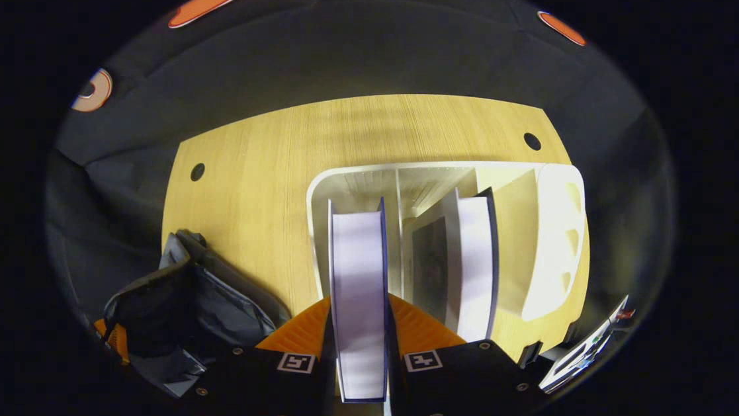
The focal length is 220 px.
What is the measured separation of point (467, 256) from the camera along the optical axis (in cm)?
13.2

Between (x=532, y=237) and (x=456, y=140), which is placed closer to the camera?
(x=532, y=237)

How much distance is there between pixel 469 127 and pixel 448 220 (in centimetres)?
38.6

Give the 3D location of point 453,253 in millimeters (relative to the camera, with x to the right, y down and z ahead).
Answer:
(63, 38, 146)

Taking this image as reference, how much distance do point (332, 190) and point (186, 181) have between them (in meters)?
0.526

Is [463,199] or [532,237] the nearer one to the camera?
[463,199]

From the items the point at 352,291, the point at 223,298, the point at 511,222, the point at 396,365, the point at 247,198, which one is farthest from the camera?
the point at 247,198

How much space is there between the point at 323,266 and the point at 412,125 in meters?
0.379

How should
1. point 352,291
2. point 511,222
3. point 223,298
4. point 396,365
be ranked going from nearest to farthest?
point 396,365 → point 352,291 → point 511,222 → point 223,298

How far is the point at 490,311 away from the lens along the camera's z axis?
0.120 metres

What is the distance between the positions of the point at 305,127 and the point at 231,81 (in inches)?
8.48

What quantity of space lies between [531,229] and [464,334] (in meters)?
0.176

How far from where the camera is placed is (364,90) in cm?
41.7

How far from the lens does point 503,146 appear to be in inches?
16.12

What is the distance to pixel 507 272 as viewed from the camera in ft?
0.846

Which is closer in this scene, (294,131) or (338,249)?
(338,249)

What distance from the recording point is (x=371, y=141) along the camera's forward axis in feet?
1.385

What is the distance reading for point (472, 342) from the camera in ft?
0.225

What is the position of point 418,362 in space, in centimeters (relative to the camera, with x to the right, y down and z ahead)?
(2.1, 6.8, 6.0)

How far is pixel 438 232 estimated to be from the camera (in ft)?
0.585

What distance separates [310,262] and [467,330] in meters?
0.308

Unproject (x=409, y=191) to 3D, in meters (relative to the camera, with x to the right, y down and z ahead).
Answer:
(0.051, -0.024, 0.269)

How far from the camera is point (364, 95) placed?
44.4 cm
